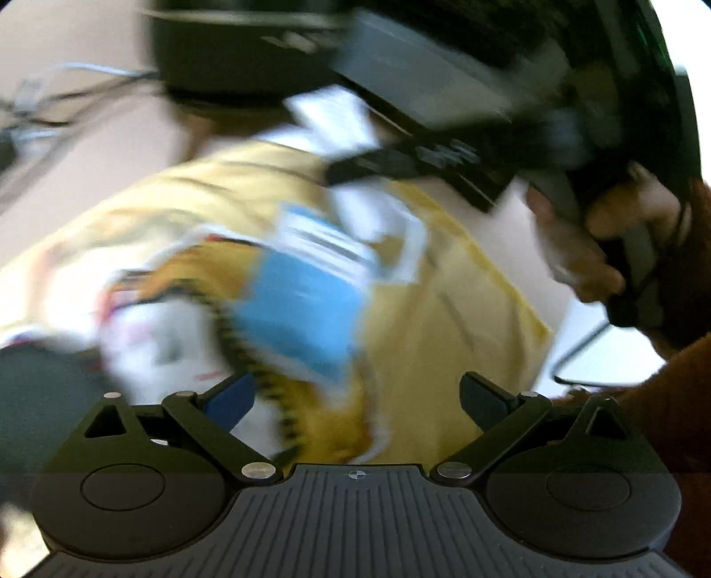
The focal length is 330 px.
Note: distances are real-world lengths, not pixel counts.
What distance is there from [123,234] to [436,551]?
269 mm

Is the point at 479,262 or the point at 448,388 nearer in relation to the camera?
the point at 448,388

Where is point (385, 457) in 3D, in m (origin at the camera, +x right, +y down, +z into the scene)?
(0.017, 0.099, 0.185)

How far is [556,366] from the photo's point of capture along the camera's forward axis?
268 millimetres

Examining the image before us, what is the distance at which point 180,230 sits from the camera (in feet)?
0.736

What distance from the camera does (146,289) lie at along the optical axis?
0.194 m

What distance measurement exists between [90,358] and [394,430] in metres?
0.201

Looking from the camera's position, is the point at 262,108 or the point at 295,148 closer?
the point at 262,108

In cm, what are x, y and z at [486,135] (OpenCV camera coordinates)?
(4.7, -5.8, 10.6)

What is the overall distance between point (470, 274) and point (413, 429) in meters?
0.151

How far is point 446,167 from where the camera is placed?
0.125m

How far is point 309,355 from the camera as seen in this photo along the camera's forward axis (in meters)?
0.168

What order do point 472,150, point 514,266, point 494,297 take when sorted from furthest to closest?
point 514,266
point 494,297
point 472,150

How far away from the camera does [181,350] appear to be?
183 mm

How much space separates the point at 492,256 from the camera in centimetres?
31.6

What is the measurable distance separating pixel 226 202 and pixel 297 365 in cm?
15.6

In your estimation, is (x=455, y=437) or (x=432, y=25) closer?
(x=455, y=437)

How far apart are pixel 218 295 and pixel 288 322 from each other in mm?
73

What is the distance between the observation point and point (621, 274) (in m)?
0.142

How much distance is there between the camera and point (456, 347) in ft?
0.794

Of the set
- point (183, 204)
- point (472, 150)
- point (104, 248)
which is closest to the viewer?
point (472, 150)

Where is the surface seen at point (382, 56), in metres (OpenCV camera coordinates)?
(0.028, -0.275, 0.315)

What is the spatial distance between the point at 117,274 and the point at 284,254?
129 millimetres
